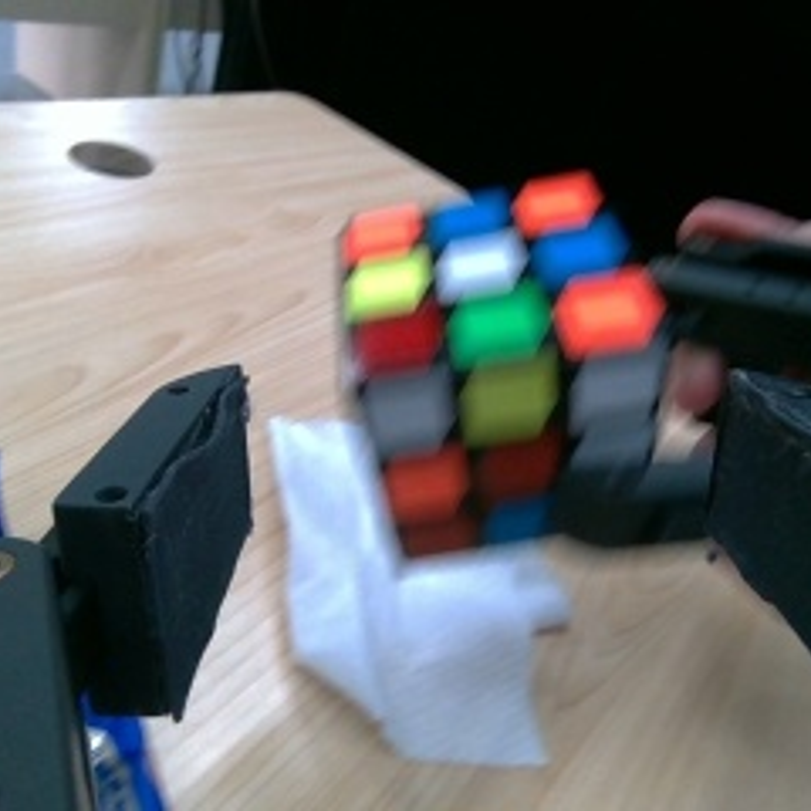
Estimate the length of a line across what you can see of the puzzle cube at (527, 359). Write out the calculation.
Physical span: about 5.9 cm
Edge pixels: (352, 393), (661, 334)
Span in pixels = sqrt((661 - 352)^2 + (393 - 334)^2) = 315 px
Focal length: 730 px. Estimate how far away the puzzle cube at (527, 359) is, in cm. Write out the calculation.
Depth = focal length * physical span / span in pixels = 730 * 5.9 / 315 = 13.7 cm
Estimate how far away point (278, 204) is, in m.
0.47
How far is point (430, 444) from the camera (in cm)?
14.5
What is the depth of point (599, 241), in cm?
14.8
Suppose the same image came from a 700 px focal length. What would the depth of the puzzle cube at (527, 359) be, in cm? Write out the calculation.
Depth = focal length * physical span / span in pixels = 700 * 5.9 / 315 = 13.1 cm
